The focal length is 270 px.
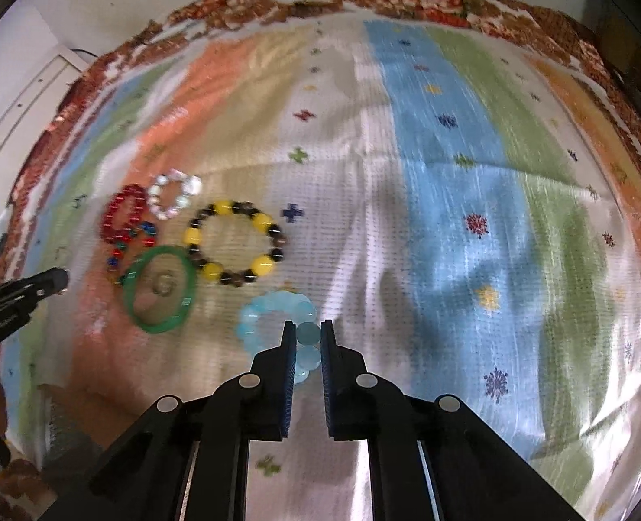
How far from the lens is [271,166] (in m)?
0.215

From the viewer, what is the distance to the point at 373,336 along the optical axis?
0.157 m

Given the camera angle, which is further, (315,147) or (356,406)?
(315,147)

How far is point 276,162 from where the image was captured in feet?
0.709

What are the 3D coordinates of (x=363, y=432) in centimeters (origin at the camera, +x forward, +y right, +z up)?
(6.2, 1.2, -4.8)

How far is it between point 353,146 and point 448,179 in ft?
0.275

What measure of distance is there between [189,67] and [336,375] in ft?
1.756

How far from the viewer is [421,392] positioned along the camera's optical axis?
13.8 centimetres

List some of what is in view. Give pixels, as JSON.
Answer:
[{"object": "white headboard", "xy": [14, 123]}, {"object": "pale blue bead bracelet", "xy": [268, 306]}]

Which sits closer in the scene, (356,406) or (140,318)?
(356,406)

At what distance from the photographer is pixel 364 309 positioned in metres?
0.164

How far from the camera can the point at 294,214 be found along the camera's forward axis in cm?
19.5

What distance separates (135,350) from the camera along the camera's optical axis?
0.171 m

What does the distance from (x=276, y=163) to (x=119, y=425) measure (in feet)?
0.883

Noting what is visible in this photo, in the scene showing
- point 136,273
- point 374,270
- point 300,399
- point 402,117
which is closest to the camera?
point 300,399

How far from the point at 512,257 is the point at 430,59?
0.308 meters

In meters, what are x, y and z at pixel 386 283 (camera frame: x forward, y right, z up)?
(0.170, 0.043, -0.014)

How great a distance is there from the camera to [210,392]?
155 mm
